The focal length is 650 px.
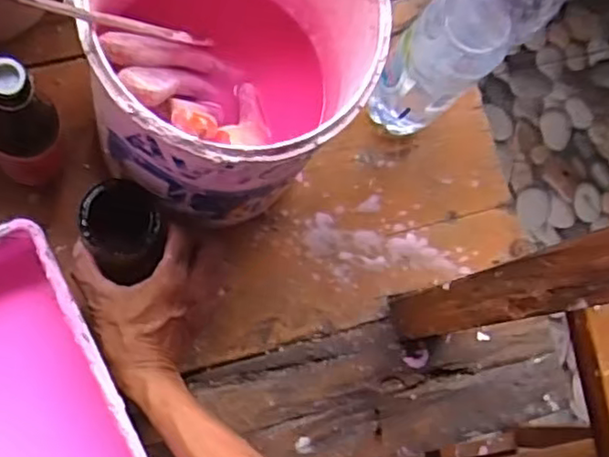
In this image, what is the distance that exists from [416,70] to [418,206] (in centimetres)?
12.3

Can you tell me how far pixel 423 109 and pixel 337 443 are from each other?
280 mm

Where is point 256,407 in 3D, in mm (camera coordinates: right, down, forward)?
(-40, 148, 518)

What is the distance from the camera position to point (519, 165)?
1.533m

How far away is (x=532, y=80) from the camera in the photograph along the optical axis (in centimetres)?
158.3

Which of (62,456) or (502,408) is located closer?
(62,456)

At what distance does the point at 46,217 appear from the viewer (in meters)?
0.510

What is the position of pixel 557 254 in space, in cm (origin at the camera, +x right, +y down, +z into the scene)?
(13.1, 1.7, 36.3)

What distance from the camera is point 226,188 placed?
0.426 meters

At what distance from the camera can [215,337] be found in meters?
0.528

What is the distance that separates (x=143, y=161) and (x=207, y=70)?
98mm

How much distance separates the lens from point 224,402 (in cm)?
51.4

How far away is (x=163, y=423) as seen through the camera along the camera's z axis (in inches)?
16.25

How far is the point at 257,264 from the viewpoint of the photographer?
55.3cm

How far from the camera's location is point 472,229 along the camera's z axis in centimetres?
60.9

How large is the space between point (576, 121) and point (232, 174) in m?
1.359

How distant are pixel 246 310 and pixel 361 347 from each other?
0.338 ft

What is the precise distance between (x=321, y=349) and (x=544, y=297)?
21.6 cm

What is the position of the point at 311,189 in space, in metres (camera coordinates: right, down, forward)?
(0.004, -0.031, 0.580)
